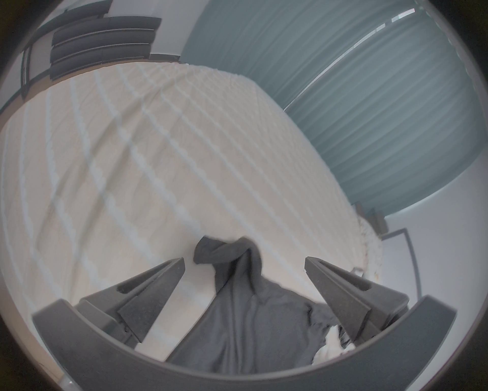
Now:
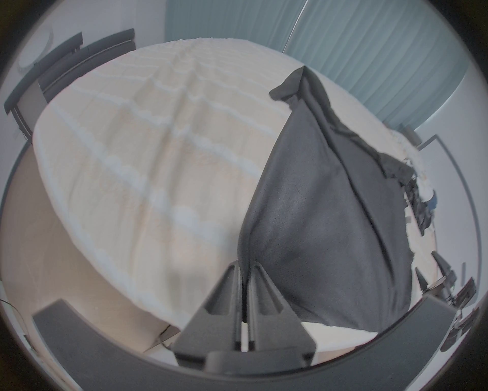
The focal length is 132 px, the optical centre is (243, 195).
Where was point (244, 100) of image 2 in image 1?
hidden
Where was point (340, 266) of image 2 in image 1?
out of view
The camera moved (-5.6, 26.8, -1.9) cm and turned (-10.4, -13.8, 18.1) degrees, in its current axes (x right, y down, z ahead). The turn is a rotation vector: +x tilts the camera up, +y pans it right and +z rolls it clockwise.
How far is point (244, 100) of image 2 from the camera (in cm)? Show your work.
In image 1: hidden, so can't triangulate
Depth by eye ≈ 18.3 cm
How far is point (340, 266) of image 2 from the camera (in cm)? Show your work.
In image 1: out of view, so can't triangulate
Depth by eye ≈ 12.1 cm
